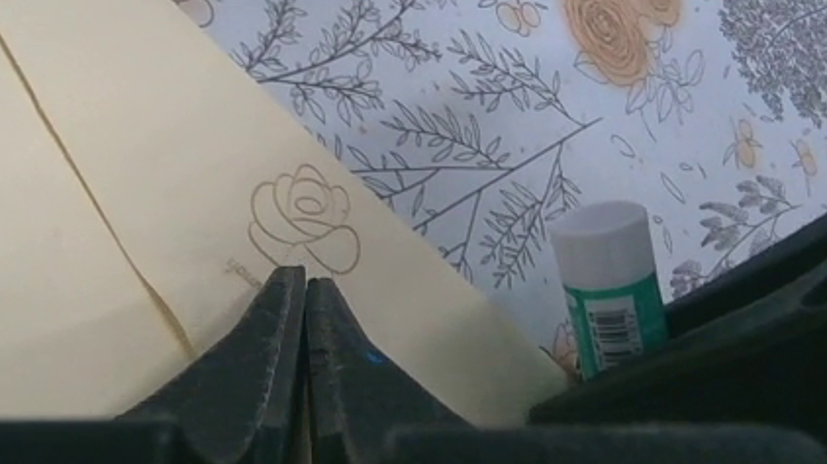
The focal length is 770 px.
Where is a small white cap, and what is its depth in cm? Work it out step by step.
Pixel: (604, 251)
Opposite edges: (556, 254), (648, 238)
Size in pixels = √((648 - 556)² + (254 - 238)²) = 93 px
Actual size ≈ 1.8 cm
Distance from the camera = focal length × actual size / size in pixels = 770 × 1.8 / 93 = 14.9 cm
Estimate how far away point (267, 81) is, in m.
0.168
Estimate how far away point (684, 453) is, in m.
0.033
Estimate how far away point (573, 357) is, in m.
0.196
